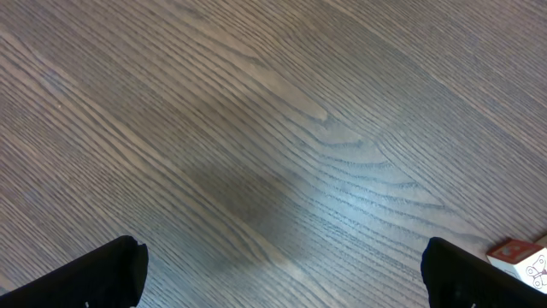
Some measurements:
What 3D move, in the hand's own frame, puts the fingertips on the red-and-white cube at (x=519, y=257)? 7.8in right, 4.0in down, 3.7in forward.
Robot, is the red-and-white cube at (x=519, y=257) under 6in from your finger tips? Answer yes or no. No.
